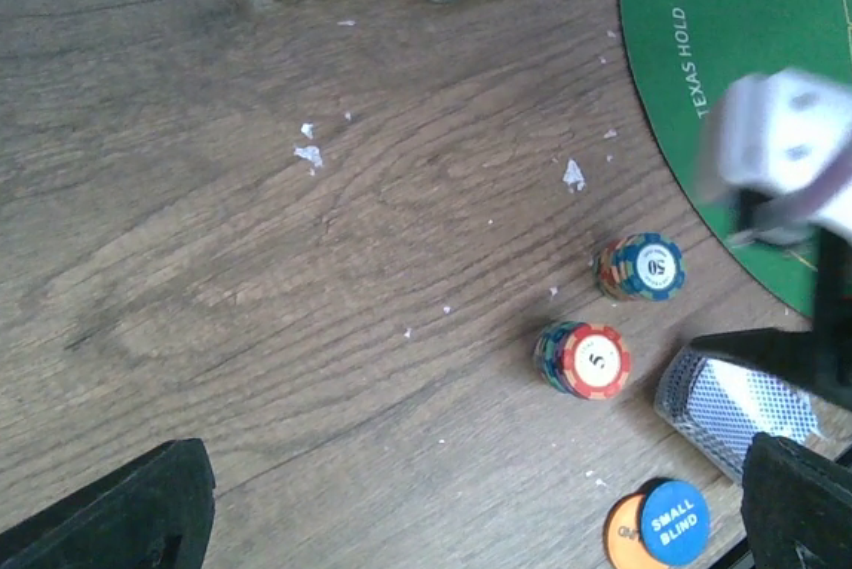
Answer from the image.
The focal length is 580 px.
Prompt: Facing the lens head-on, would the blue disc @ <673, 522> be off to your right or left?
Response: left

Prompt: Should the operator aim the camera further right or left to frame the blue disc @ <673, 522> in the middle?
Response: right

